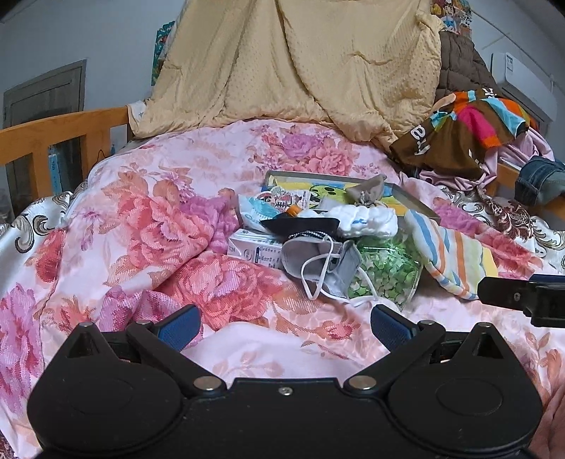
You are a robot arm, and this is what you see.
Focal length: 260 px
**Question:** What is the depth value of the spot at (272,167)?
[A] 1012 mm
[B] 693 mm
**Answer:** B

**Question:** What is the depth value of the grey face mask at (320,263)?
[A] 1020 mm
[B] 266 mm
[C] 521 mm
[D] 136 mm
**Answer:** B

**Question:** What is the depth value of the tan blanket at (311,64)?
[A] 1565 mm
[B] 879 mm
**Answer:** B

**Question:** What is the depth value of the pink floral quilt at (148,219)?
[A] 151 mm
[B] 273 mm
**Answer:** B

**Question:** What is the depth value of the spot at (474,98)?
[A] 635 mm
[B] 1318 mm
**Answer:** A

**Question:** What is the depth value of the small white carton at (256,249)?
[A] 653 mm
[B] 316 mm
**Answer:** B

